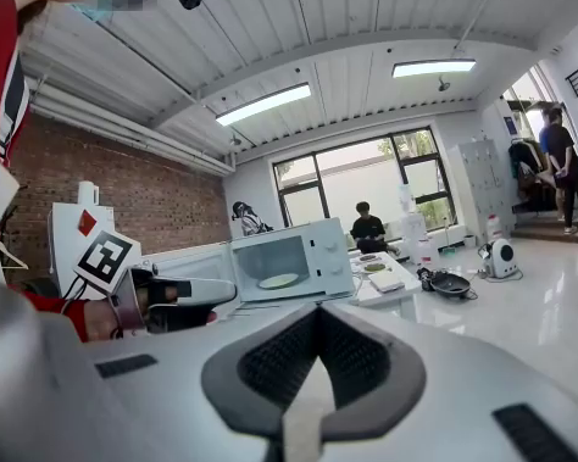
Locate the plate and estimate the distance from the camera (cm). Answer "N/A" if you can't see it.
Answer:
(277, 279), 68cm
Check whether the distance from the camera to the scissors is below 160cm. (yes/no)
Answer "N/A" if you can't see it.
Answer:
N/A
